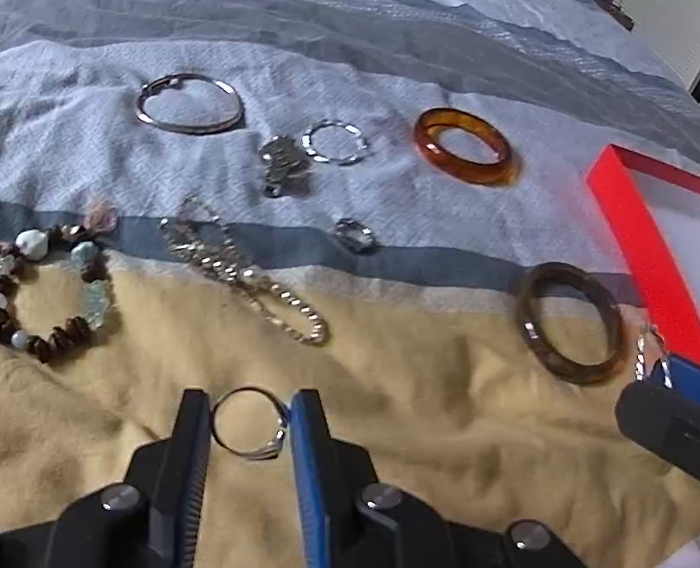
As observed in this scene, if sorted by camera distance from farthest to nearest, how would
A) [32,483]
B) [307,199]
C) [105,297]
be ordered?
[307,199]
[105,297]
[32,483]

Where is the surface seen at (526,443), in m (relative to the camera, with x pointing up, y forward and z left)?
(-0.071, 0.205, -0.082)

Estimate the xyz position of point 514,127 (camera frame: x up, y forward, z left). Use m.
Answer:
(0.125, 0.375, -0.139)

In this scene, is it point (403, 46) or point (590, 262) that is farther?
point (403, 46)

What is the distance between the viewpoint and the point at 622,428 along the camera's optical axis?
127mm

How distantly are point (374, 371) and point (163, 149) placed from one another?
0.169 metres

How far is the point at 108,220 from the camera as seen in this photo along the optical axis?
0.217 meters

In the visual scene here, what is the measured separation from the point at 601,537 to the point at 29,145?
36.5 centimetres

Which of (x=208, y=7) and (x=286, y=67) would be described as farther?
(x=208, y=7)

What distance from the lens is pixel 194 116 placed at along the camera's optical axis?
284mm

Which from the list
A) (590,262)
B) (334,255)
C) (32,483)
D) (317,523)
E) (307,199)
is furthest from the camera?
(590,262)

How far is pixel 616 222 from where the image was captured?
12.49 inches

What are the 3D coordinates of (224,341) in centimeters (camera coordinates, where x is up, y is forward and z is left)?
(-2.4, 19.3, 5.0)

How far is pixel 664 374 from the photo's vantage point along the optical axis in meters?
0.158

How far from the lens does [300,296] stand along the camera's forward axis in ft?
0.723

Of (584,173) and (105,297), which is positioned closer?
(105,297)

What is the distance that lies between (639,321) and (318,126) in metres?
0.244

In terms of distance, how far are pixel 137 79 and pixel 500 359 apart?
285 mm

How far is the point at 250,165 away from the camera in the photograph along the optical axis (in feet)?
0.876

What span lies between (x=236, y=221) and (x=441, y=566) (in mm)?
199

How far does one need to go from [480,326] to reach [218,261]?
0.436ft

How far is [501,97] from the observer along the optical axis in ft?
1.320

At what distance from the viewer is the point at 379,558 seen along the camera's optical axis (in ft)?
0.231
